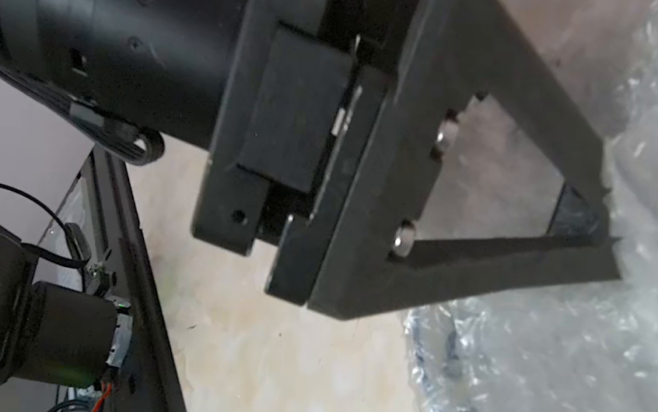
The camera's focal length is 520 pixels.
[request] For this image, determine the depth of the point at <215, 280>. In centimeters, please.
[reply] Roughly 36.5 centimeters.
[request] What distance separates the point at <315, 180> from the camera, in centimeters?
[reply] 11.0 centimeters.
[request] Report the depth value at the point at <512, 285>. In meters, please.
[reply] The camera is 0.119 meters from the point at <512, 285>.
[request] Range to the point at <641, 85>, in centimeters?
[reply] Looks like 13.1 centimeters.
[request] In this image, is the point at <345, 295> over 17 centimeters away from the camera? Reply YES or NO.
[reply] NO
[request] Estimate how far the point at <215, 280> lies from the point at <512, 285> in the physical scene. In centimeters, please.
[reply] Approximately 27.6 centimeters.
